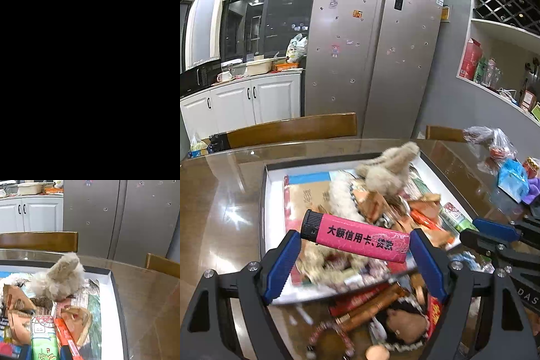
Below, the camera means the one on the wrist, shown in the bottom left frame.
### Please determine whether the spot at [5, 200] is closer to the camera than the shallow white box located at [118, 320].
No.

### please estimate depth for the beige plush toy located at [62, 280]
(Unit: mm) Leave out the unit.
253

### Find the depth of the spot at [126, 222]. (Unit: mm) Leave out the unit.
1139

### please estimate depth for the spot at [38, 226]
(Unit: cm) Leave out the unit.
158.8

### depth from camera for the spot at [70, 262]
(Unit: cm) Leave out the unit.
22.9

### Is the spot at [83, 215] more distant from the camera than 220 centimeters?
No.

